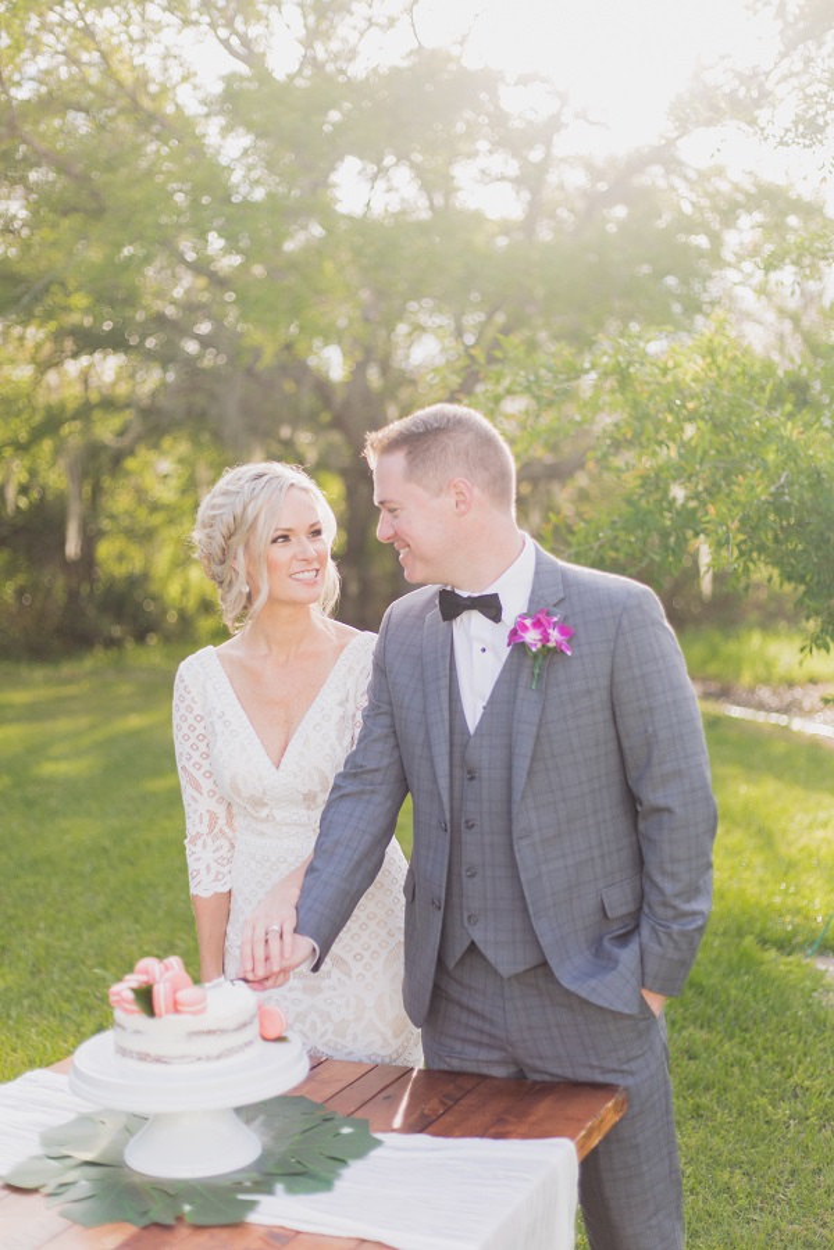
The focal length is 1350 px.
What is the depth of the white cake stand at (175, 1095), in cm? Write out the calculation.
Edge pixels: (70, 1067), (306, 1077)
Physical size ≈ 37.9 cm
Apparent size = √((306 - 70)² + (1077 - 1067)²) = 236 px
Depth = focal length × physical size / apparent size = 1350 × 37.9 / 236 = 216.8 cm
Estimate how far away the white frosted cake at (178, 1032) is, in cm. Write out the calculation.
Edge pixels: (115, 1048), (257, 1009)
Physical size ≈ 23.2 cm
Apparent size = √((257 - 115)² + (1048 - 1009)²) = 147 px
Depth = focal length × physical size / apparent size = 1350 × 23.2 / 147 = 213.1 cm
